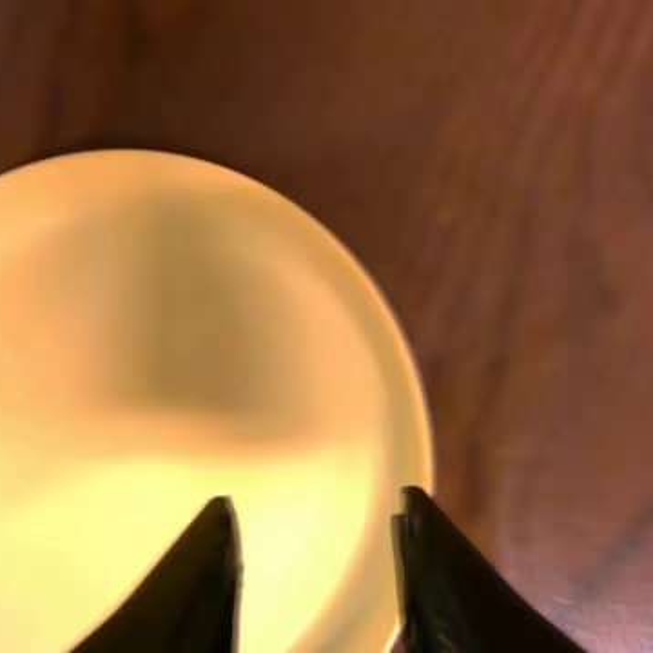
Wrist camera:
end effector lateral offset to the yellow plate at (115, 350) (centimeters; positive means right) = -6
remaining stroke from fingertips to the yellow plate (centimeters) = 10
